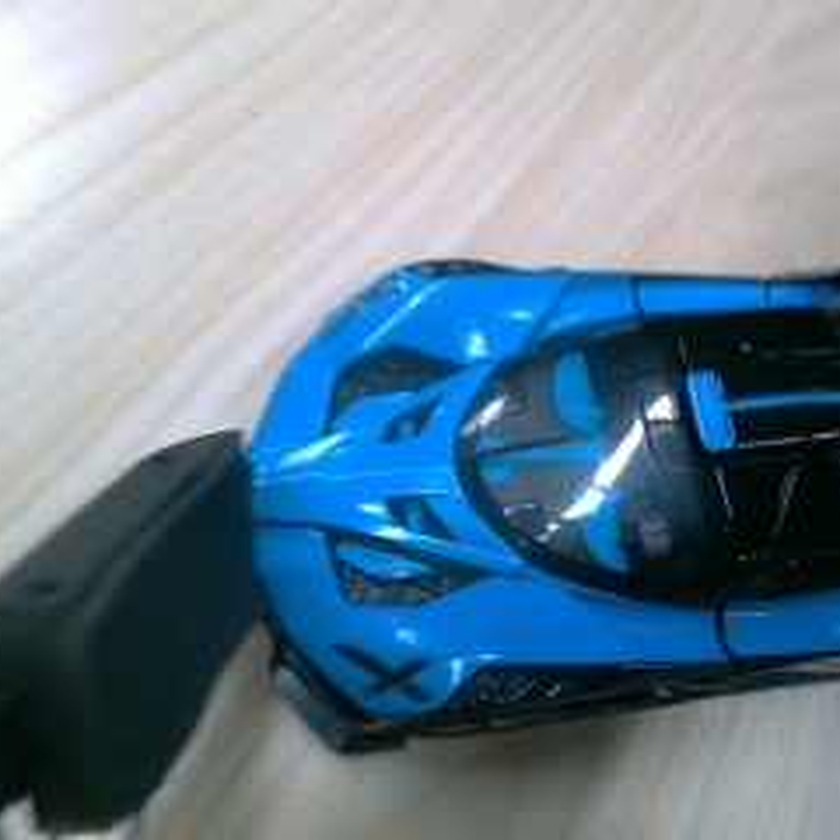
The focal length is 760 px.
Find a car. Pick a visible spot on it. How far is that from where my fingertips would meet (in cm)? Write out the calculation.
Where the fingertips would meet: at (555, 470), depth ≈ 11.4 cm
Car: at (575, 481), depth ≈ 10.2 cm
Forward = object depth − fingertip depth = 10.2 − 11.4 = -1.2 cm
Right of the fingertips ≈ 0.2 cm
Down from the fingertips ≈ 0.1 cm
Distance = √(forward² + right² + down²) = √((-1.2)² + 0.2² + 0.1²) = 1.2 cm
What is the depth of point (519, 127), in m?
0.17
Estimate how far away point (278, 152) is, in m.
0.15
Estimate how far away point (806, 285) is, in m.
0.12
